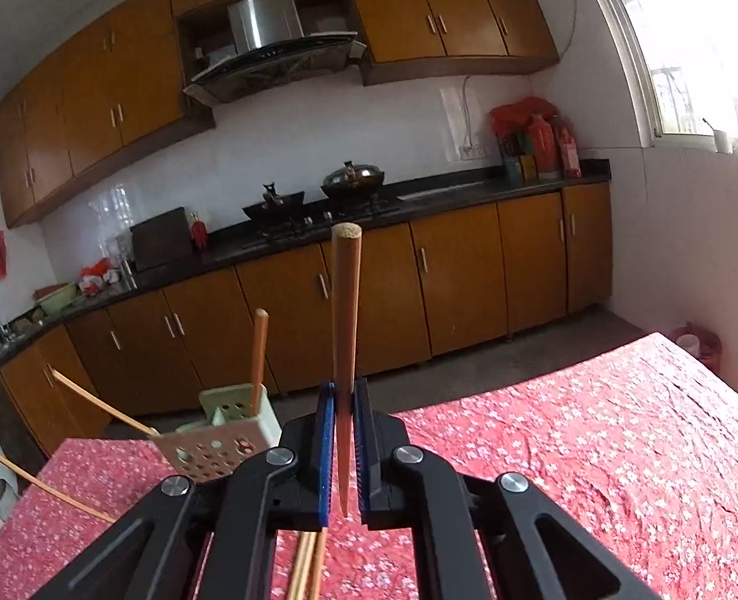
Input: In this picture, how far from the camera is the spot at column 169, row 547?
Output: approximately 0.04 m
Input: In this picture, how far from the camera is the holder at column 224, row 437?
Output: approximately 0.29 m
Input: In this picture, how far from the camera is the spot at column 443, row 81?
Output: approximately 1.70 m
